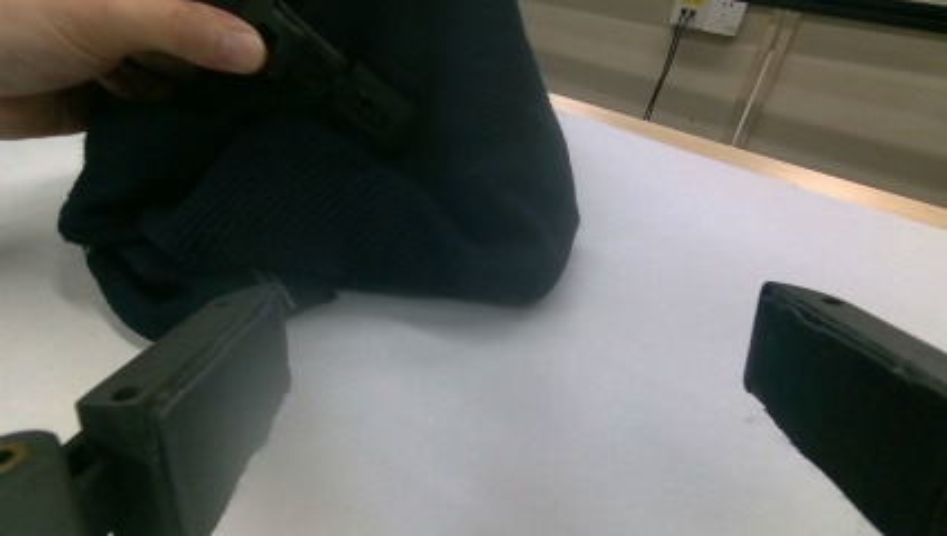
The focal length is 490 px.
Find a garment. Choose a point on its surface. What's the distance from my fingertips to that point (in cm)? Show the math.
Where the fingertips would meet: at (510, 303), depth ≈ 11.2 cm
Garment: at (237, 193), depth ≈ 18.8 cm
Ahead = object depth - fingertip depth = 18.8 - 11.2 = 7.6 cm
Right of the fingertips ≈ -10.0 cm
Down from the fingertips ≈ -3.7 cm
Total distance = √(ahead² + right² + down²) = √(7.6² + (-10.0)² + (-3.7)²) = 13.1 cm
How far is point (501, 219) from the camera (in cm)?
20.9
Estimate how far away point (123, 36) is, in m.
0.160
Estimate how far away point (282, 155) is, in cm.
19.1
